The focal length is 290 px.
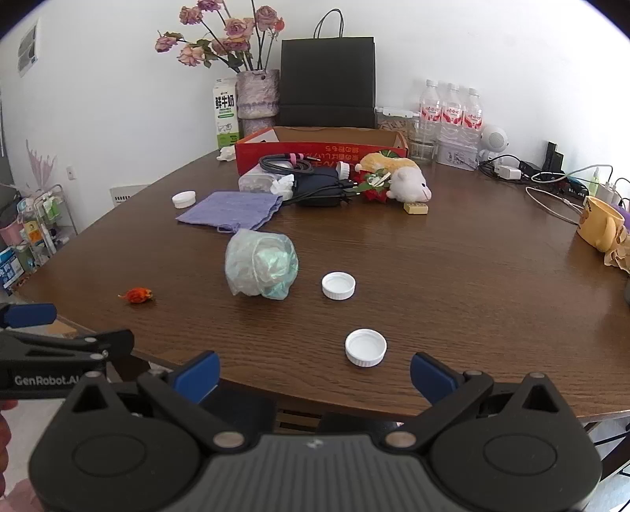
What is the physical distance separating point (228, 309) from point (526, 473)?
0.250 metres

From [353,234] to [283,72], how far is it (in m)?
0.599

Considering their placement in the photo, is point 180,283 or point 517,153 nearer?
point 180,283

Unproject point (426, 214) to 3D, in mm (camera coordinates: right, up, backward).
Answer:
(165, 105, -408)

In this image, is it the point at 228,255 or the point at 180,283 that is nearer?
the point at 228,255

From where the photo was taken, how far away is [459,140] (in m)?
0.677

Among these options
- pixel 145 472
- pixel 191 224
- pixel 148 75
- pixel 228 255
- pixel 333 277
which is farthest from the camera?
pixel 148 75

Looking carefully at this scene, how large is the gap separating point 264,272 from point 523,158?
2.969ft

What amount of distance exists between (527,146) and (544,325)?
0.760m

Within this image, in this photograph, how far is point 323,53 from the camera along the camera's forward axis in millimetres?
587

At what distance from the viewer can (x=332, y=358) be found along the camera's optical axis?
213 millimetres

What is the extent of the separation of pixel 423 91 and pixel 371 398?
0.838 m

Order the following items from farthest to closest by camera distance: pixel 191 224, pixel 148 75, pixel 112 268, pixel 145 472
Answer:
pixel 148 75 > pixel 191 224 > pixel 112 268 > pixel 145 472

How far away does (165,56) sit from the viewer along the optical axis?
72.8cm

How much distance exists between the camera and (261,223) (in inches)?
14.76

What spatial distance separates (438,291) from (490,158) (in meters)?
0.669

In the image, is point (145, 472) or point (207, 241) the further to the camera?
point (207, 241)

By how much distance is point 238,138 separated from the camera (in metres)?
0.807

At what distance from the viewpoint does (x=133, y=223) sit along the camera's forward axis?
41.5cm

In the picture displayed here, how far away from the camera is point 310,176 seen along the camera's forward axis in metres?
0.447

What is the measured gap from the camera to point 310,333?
233mm

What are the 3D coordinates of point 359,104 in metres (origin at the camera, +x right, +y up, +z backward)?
(0.112, 0.464, -0.647)

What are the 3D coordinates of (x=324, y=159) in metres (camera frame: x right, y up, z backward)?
(0.016, 0.230, -0.506)
